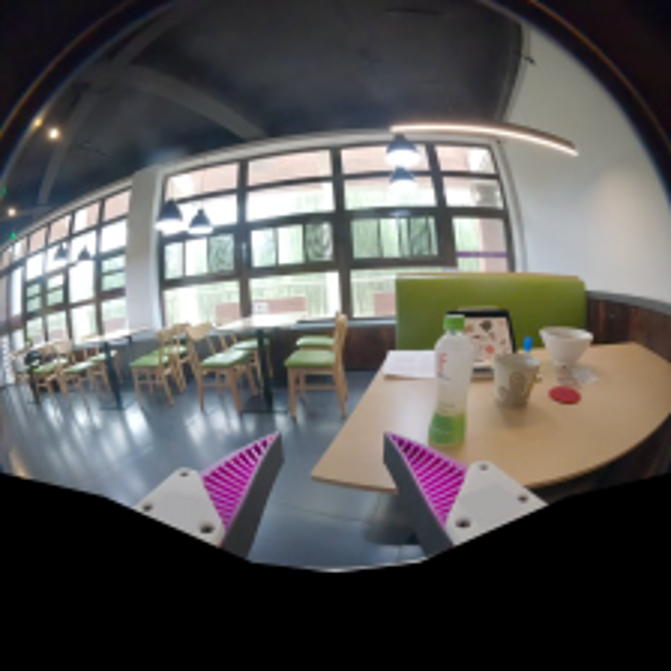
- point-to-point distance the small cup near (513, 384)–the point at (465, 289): 1.0 m
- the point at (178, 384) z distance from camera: 2.6 m
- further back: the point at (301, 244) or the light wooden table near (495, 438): The point at (301, 244)
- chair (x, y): (316, 360)
